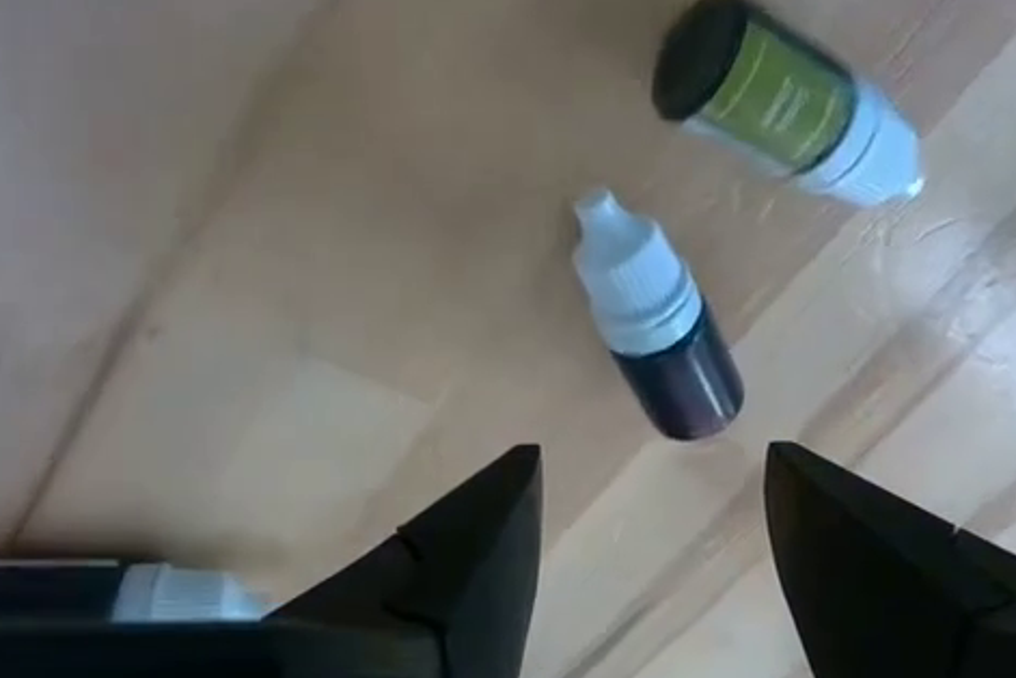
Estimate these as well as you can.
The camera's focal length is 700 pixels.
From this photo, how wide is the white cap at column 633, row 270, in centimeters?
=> 1.5 cm
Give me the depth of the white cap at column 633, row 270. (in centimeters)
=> 10.7 cm
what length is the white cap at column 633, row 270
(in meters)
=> 0.027 m
